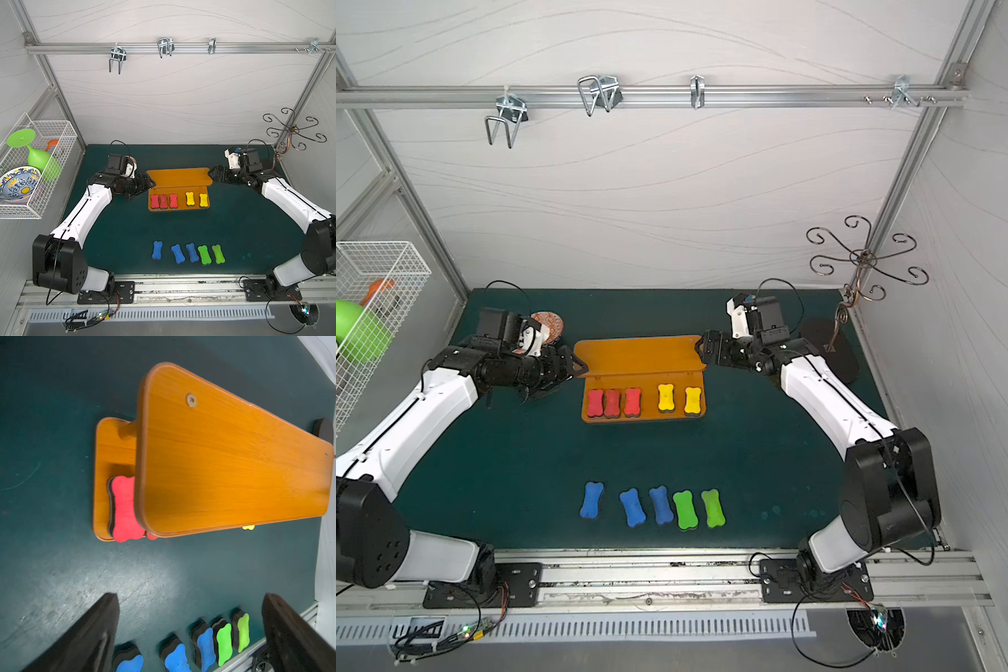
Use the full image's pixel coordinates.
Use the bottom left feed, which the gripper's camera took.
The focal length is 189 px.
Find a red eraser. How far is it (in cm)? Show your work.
Pixel: (124, 507)
Endpoints: (117, 476), (130, 539)
Size in the image = √((130 − 117)² + (539 − 476)²) = 64 px
True size ≈ 6.9 cm
Distance from the camera = focal length × true size ÷ size in the image = 189 × 6.9 ÷ 64 = 20.4 cm
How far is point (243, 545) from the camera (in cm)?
39.7
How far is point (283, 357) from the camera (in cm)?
42.8
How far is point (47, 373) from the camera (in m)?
0.184
